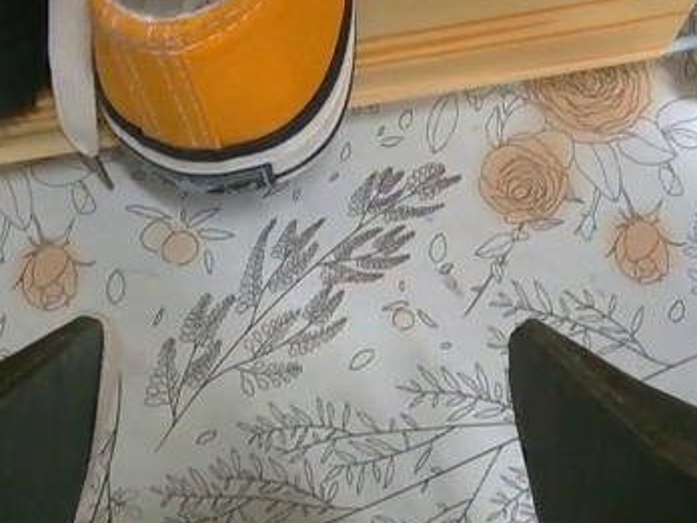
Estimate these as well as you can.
(1) If this photo were flipped left-to-right, on which side would the orange shoe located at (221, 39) appear, left or right?
Solution: Right
(2) To push the orange shoe off the nearer of the photo's left and right edges, which side of it do I poke, left or right?
Solution: Right
